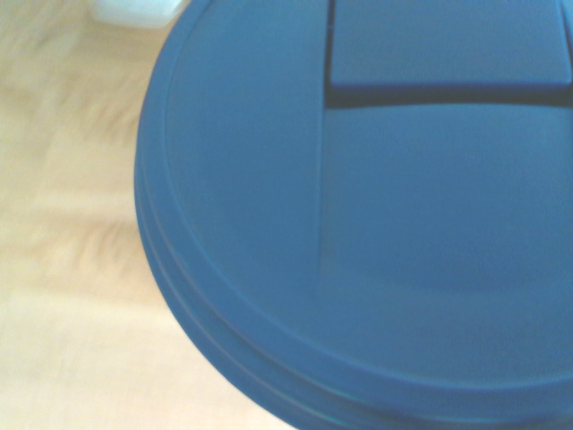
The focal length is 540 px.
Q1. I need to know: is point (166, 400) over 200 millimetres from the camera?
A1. Yes.

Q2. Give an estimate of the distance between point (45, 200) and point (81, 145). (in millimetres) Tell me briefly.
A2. The real-world distance between point (45, 200) and point (81, 145) is approximately 42 millimetres.

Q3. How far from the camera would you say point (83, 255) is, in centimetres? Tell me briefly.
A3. Point (83, 255) lies at roughly 34.7 centimetres from the camera.

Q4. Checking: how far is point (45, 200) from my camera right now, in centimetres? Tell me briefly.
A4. From the lens, point (45, 200) is about 35.3 centimetres away.

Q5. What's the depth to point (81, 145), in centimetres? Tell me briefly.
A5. The camera sees point (81, 145) at a depth of 36.3 centimetres.

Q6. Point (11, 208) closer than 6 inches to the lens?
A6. No.

